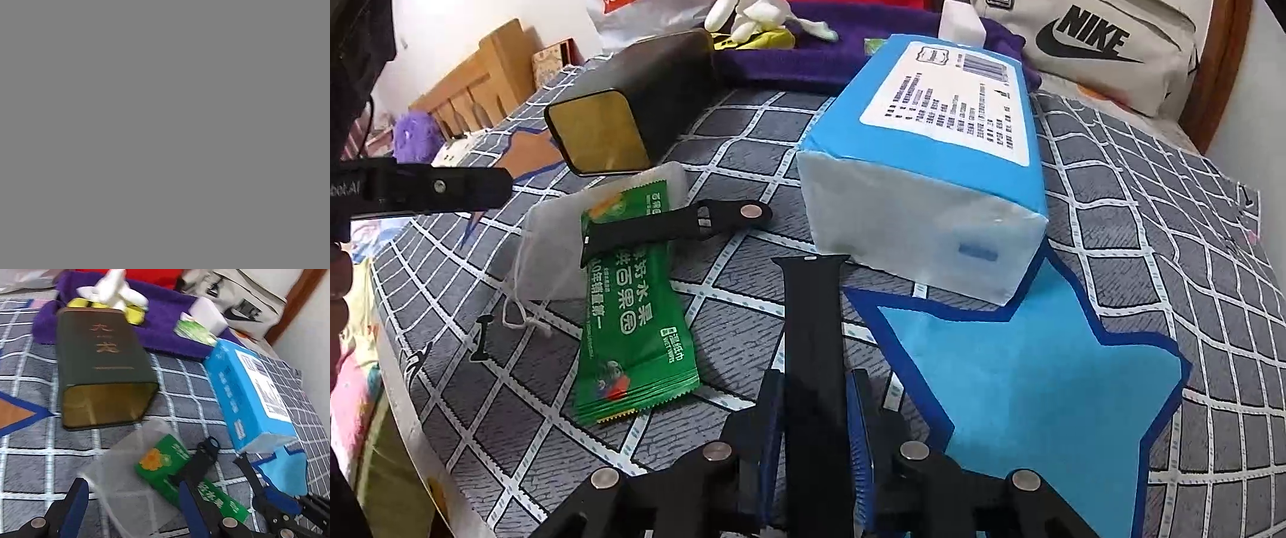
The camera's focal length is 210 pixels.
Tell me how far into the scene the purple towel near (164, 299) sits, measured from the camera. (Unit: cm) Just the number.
42.4
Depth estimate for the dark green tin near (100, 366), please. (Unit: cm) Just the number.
14.8
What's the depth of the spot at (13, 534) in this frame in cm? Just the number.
5.4
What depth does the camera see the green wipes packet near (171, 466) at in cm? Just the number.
17.7
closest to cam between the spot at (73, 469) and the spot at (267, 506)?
spot at (73, 469)
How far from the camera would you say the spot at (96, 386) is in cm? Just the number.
14.0
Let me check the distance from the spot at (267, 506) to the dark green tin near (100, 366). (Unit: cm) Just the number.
22.3
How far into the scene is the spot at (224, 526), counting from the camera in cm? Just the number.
7.1
